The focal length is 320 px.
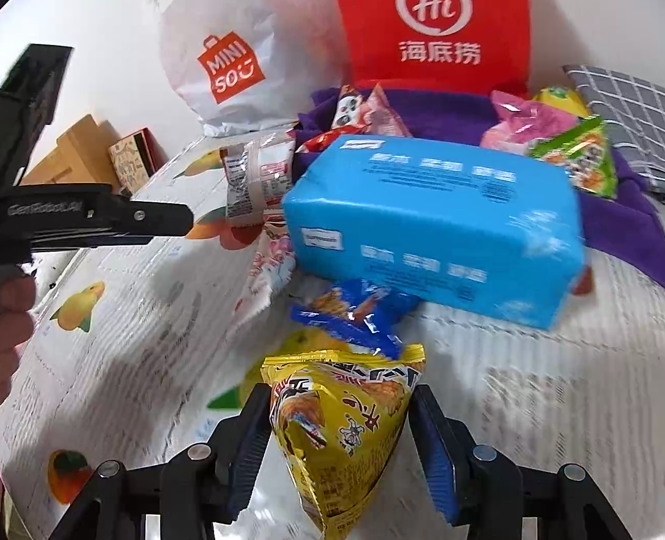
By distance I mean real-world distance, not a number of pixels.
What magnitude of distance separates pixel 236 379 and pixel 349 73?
43.0 centimetres

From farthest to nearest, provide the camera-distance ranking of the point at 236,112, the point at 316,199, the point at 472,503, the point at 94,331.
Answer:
the point at 236,112 > the point at 94,331 > the point at 316,199 > the point at 472,503

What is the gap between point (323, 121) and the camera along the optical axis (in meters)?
0.327

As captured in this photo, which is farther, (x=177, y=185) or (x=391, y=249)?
(x=177, y=185)

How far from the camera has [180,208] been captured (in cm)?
16.6

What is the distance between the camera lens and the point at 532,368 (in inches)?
5.13

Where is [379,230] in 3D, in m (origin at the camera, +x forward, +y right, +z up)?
(0.152, 0.022, 0.019)

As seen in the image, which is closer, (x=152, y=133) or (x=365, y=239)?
(x=365, y=239)

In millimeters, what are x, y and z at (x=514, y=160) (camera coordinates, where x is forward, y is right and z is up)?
(155, 103, 66)

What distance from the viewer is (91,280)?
0.267 meters

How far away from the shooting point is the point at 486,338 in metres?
0.148

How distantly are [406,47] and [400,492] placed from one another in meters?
0.425

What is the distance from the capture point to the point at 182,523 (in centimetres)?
4.3

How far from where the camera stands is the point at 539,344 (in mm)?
138

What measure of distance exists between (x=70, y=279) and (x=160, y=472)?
343 mm

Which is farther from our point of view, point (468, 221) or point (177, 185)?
point (177, 185)

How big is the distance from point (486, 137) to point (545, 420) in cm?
20.9

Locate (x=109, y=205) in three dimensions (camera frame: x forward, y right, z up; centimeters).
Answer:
(10.9, -9.4, 3.1)

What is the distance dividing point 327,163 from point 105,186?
4.75 inches

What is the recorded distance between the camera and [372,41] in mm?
321

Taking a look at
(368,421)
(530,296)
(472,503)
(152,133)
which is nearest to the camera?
(472,503)

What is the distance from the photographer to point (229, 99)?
1.278 feet

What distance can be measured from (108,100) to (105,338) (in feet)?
2.568
